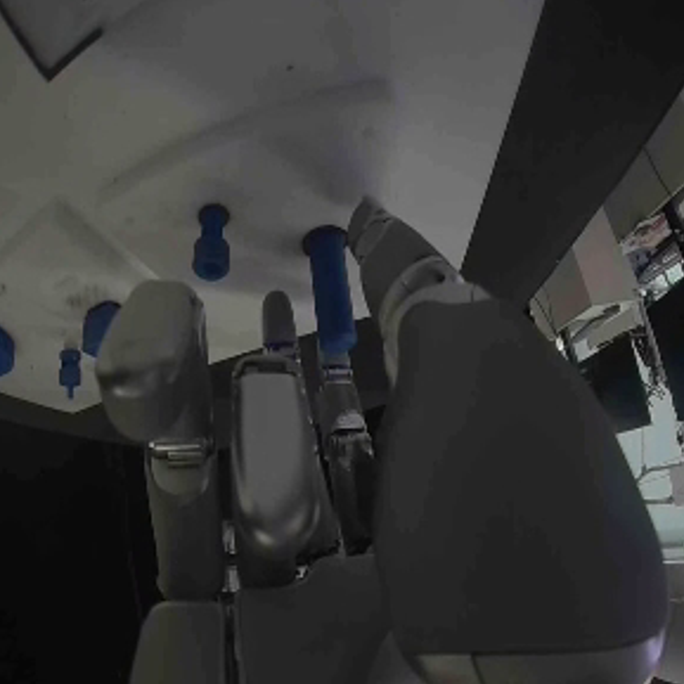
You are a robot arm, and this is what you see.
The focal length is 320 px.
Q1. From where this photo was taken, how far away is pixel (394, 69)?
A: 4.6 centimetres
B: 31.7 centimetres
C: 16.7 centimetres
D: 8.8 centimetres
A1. D

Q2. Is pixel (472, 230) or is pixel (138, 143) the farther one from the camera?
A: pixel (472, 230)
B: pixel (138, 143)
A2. A

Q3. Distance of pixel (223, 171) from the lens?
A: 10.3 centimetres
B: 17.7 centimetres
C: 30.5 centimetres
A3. A

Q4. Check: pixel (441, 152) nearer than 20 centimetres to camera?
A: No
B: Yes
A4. B

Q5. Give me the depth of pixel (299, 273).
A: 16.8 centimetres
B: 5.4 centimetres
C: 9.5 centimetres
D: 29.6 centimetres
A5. A

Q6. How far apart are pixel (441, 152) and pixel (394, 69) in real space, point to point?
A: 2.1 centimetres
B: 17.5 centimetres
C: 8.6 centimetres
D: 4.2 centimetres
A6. D

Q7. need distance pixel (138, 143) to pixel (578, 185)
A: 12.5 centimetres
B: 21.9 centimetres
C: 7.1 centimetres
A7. B

